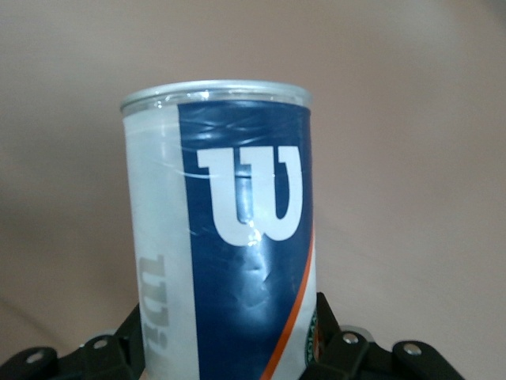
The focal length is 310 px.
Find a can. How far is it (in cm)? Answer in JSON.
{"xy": [218, 150], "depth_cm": 10.2}
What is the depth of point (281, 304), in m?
0.112
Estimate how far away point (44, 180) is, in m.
0.224
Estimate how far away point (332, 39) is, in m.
0.252
